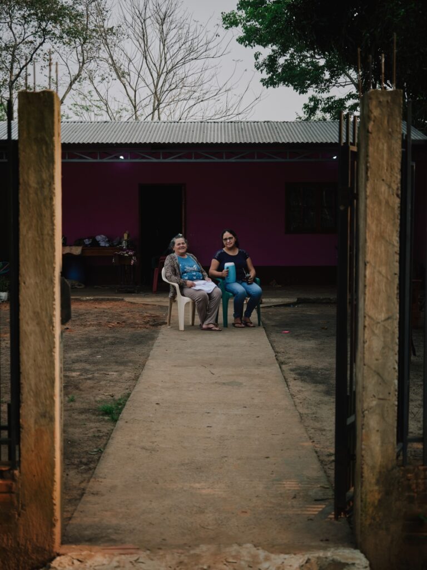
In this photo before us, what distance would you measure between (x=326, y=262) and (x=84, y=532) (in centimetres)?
1352

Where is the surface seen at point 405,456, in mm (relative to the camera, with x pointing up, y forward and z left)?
(-773, 2887, -868)

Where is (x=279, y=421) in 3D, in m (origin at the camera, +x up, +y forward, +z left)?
(-1.00, 4.67, -0.49)

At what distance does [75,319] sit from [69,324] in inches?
24.4

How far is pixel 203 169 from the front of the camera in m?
15.8

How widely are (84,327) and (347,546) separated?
23.8ft

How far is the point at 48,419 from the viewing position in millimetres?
2752

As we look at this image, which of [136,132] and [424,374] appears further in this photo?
[136,132]

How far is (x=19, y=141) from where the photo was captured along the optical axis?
2.70 meters

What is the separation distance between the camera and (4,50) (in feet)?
83.2

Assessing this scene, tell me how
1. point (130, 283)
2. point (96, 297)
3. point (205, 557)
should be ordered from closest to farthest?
point (205, 557) → point (96, 297) → point (130, 283)

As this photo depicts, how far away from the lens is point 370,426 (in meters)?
2.81

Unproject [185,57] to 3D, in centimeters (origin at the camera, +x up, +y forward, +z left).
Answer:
(1033, 2897, 125)

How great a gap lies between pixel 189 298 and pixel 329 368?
2.84 metres

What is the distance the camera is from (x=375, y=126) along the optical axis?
2.73 meters

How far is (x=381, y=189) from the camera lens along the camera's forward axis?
275 cm

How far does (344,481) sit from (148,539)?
965 mm

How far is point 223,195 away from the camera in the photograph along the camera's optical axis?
52.3ft

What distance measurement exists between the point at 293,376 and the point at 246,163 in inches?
406

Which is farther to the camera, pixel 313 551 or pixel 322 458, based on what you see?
pixel 322 458

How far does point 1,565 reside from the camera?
2.80 meters

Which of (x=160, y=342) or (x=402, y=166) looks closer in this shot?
(x=402, y=166)

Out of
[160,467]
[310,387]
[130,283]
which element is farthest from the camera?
[130,283]
